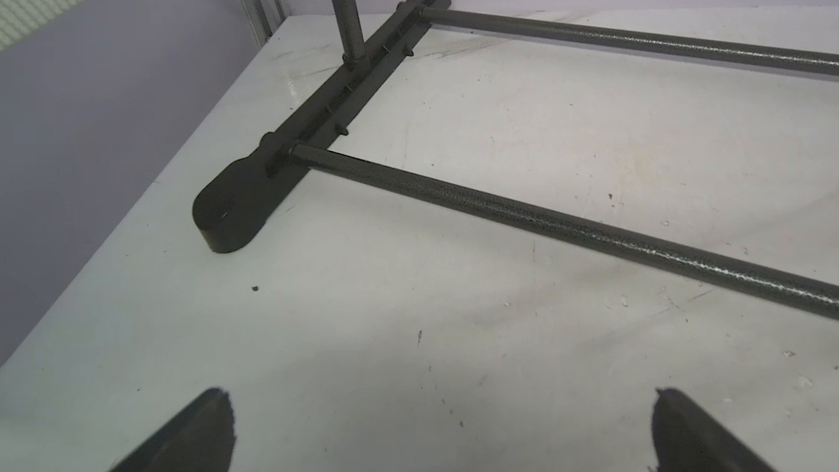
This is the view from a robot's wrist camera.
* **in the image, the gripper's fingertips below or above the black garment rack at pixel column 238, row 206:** Below
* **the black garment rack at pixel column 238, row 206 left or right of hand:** Left
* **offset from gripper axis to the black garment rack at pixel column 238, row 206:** 11.4 centimetres to the left, 3.2 centimetres down
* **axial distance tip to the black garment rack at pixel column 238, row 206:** 13.8 centimetres
